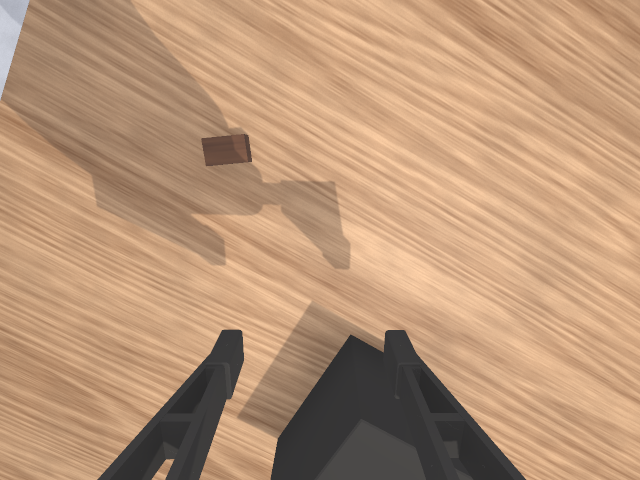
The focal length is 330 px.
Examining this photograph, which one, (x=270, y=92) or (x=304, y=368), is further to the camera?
(x=304, y=368)

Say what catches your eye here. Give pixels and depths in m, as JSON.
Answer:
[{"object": "box", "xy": [351, 426], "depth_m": 0.167}, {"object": "block", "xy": [226, 149], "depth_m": 0.200}]

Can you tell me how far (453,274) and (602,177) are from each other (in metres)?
0.109

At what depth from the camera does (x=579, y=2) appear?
18.7 centimetres

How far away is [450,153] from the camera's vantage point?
0.208m

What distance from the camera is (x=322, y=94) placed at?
0.202 m

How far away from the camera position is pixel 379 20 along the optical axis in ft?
0.628

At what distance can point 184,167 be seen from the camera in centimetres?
21.5

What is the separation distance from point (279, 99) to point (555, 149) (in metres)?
0.175

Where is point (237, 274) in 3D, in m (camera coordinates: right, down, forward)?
(-0.058, 0.024, 0.232)

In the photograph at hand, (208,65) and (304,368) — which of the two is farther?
(304,368)

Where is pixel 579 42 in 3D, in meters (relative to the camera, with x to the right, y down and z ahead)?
(0.151, -0.115, 0.191)

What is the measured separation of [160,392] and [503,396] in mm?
264

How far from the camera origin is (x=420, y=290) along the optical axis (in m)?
0.232

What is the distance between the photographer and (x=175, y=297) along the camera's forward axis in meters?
0.238

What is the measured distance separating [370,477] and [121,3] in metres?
0.298

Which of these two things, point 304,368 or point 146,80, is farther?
point 304,368

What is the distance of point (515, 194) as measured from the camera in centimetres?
21.4
